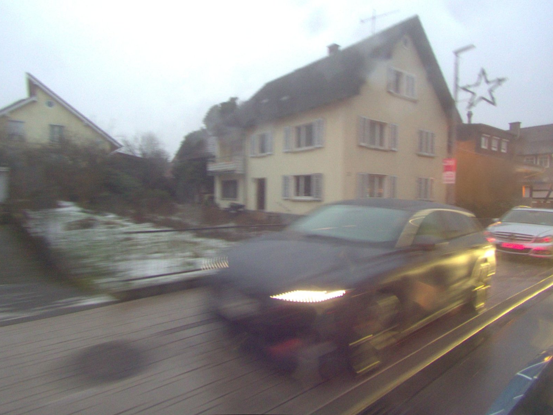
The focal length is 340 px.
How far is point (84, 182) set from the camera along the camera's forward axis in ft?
72.9

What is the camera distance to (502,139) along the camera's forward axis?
25176mm

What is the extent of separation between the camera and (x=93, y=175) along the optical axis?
71.3 feet

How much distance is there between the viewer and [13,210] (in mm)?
15322

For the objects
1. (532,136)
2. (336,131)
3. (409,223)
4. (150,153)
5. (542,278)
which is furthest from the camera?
(532,136)

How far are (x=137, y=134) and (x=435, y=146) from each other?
983 inches

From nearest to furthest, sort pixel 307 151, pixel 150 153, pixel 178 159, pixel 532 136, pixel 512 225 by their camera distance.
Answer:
pixel 512 225 < pixel 307 151 < pixel 150 153 < pixel 178 159 < pixel 532 136

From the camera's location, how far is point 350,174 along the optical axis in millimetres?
15450

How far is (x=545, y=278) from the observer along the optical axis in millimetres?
7492

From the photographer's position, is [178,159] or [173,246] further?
[178,159]

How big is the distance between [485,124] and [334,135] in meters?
13.2

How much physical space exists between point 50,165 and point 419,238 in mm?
27025

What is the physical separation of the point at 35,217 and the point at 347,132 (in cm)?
1478

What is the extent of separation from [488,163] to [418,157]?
6693 mm

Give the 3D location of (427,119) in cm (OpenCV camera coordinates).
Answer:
(812, -458, 1908)

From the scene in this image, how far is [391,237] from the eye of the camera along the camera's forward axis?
147 inches

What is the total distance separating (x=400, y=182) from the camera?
17.7 m

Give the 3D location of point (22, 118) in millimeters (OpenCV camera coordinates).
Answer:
(-25611, -8626, 32797)

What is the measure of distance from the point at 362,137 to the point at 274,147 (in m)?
5.30

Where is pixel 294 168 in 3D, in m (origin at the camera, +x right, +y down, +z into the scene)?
(0.90, -1.93, 17.87)

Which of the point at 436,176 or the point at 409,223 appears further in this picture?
the point at 436,176

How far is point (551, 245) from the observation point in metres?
9.20

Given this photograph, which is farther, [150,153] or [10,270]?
[150,153]
